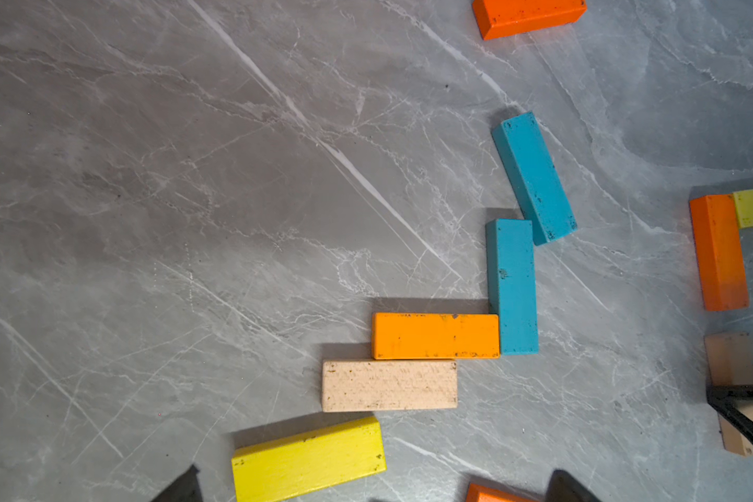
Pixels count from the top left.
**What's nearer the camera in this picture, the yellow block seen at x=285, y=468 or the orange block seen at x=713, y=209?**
yellow block

